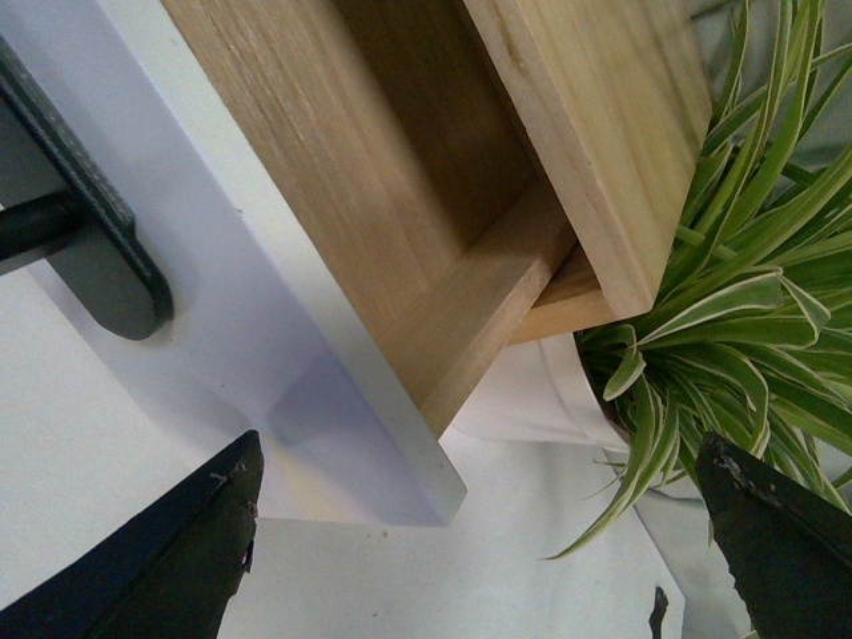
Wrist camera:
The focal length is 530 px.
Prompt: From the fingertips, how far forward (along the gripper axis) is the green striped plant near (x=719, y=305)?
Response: approx. 8.0 centimetres

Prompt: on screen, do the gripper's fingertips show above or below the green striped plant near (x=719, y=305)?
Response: below

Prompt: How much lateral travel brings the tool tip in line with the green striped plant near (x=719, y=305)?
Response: right by 8.9 centimetres

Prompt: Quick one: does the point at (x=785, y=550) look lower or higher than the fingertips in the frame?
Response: lower

